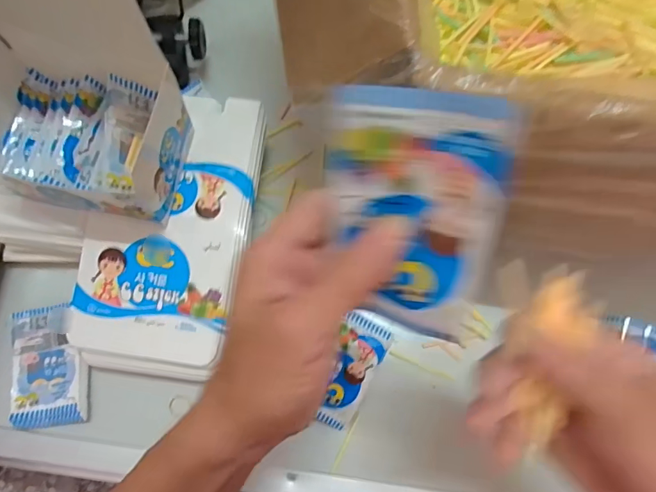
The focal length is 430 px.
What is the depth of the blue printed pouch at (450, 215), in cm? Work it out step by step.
Opposite edges: (428, 88), (428, 336)
Real size ~ 10.2 cm
Size in the image = 336 - 88 = 248 px
Distance from the camera = focal length * real size / size in the image = 430 * 10.2 / 248 = 17.7 cm
